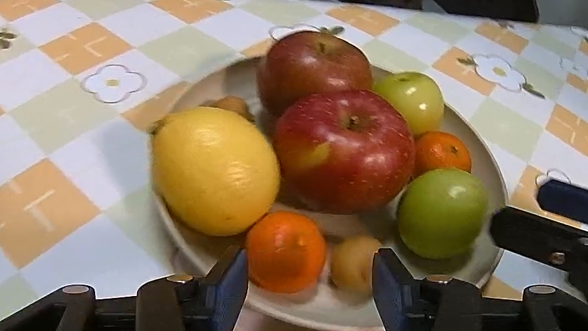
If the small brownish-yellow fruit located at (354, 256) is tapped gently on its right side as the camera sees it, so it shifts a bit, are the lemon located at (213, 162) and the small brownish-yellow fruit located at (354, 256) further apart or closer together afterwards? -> Closer together.
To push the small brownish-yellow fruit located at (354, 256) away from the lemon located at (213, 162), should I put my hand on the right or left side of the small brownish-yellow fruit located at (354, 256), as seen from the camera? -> Left.
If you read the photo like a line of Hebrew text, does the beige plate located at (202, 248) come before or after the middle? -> After.
